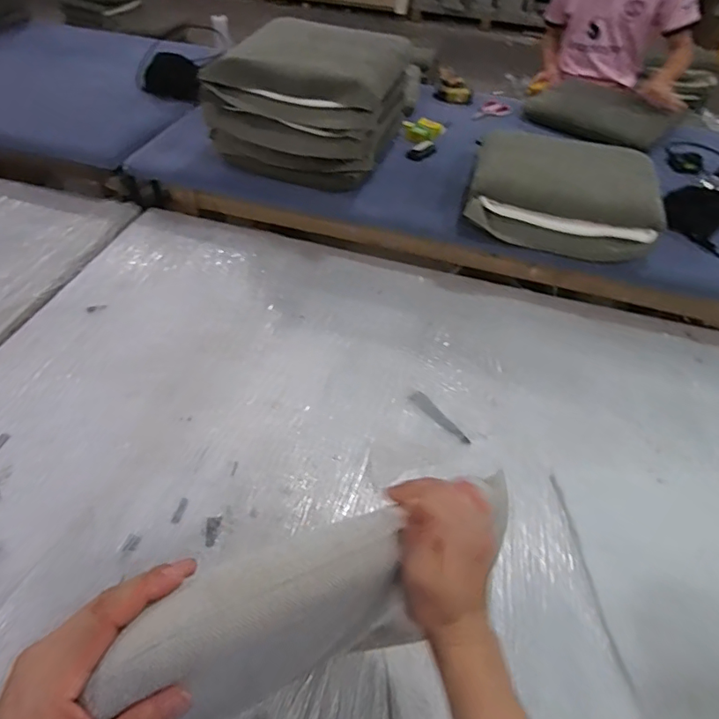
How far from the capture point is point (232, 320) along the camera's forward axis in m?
1.190

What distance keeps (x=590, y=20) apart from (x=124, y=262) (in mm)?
1909

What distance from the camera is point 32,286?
1.213 m

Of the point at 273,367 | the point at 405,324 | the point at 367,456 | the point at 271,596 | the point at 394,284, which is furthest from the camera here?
the point at 394,284

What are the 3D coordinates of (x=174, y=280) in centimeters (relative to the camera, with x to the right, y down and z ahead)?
(-49.5, -21.1, 127.4)

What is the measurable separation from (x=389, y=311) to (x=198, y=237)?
2.006 ft

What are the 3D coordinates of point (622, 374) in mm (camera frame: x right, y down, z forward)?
(587, 32, 1166)

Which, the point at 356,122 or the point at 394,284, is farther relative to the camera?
the point at 394,284

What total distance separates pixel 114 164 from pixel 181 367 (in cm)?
79.8

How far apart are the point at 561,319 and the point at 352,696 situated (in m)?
0.937

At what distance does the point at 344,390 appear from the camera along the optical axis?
1091mm

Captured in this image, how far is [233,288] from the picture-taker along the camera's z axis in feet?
4.157

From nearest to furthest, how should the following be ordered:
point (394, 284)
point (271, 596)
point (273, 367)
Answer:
1. point (271, 596)
2. point (273, 367)
3. point (394, 284)

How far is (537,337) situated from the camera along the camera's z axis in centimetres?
121.5

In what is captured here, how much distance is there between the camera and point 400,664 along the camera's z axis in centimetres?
75.5

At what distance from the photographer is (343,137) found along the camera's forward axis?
1.203m

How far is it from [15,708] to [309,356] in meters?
0.901

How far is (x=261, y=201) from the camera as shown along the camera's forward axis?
1486 millimetres

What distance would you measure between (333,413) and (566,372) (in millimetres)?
537

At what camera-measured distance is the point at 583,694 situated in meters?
0.753

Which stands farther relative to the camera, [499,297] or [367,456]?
[499,297]

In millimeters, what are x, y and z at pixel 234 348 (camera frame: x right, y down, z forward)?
(-292, -27, 1128)

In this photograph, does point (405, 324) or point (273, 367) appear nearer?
point (273, 367)
